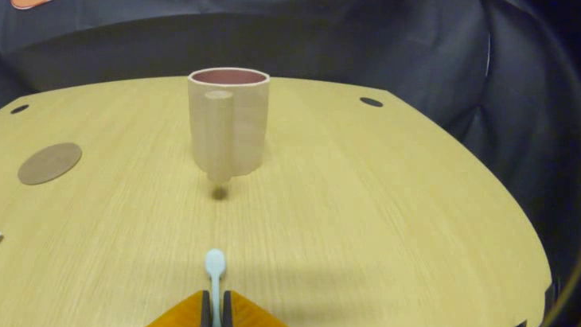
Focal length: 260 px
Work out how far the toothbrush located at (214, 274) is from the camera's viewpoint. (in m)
0.149 m
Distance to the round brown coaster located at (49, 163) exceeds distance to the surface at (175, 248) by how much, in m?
0.055 m
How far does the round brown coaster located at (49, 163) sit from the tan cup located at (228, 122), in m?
0.247 m
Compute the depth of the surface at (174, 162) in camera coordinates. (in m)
0.262 m
